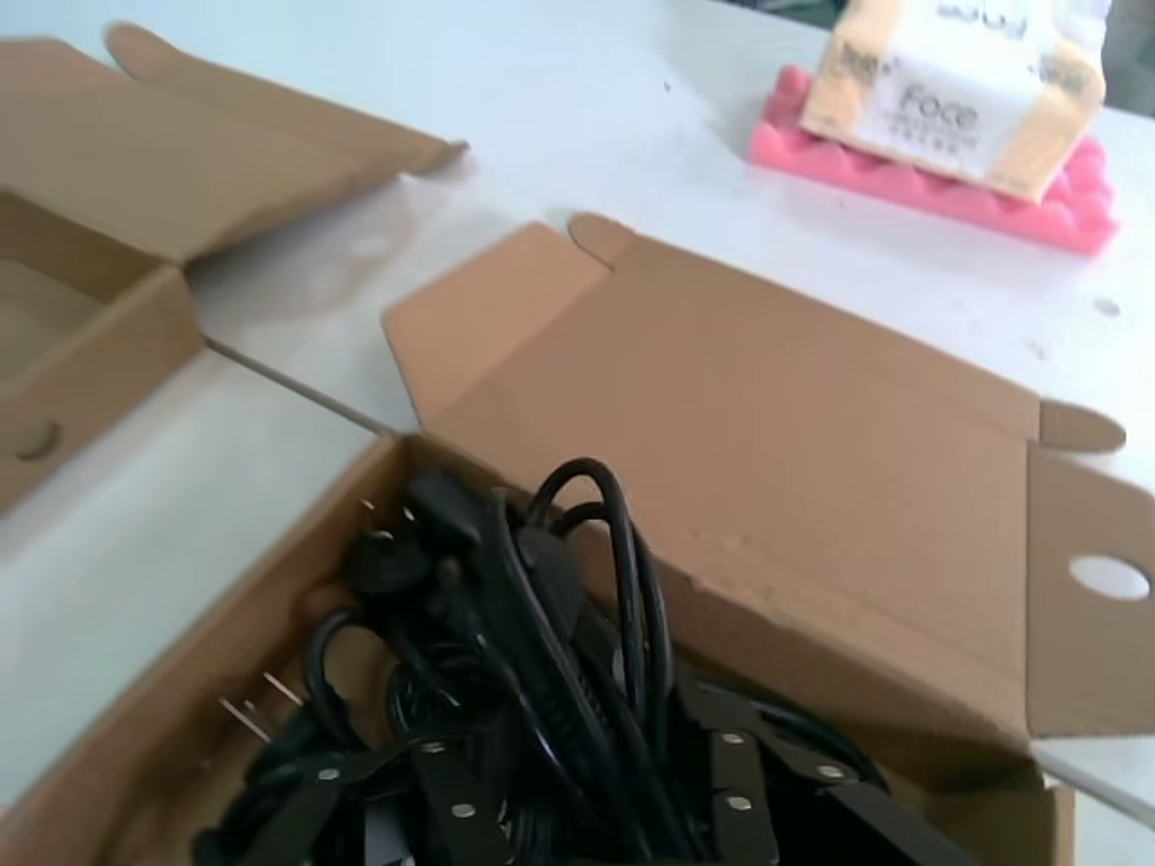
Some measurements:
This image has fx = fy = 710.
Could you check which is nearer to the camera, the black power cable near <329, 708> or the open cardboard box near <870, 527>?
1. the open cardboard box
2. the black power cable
2
